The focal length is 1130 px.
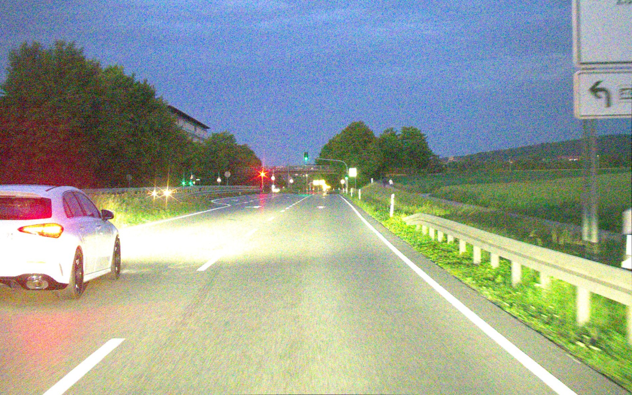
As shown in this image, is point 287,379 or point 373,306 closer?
point 287,379

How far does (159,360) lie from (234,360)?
24.7 inches

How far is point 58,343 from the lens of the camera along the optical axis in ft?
33.8

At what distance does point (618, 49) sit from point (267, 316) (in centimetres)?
566

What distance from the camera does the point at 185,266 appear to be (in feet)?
63.9

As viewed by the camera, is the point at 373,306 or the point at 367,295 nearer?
the point at 373,306

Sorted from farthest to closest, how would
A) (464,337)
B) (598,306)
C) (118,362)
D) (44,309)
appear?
(44,309), (598,306), (464,337), (118,362)

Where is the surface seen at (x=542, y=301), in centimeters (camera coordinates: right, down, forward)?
(284, 133, 1403)

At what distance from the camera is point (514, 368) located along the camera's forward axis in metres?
9.17

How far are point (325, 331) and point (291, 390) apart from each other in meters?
3.09

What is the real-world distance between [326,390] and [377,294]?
22.4 feet

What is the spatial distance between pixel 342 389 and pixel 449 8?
7.55 meters

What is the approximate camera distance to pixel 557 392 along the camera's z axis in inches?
317

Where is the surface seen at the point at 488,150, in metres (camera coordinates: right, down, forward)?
(2.28, -0.55, 14.75)

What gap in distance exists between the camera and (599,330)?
11888 millimetres

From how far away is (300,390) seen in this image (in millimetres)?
8224

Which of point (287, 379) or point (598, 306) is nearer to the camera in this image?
point (287, 379)

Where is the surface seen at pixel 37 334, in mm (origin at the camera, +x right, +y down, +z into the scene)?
(-2689, 1366, 10979)

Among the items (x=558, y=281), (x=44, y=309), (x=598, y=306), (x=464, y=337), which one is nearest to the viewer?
(x=464, y=337)

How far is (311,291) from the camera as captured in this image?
15.3m

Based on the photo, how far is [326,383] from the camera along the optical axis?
841 cm

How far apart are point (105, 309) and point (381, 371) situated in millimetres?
4907

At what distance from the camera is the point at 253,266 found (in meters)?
19.5
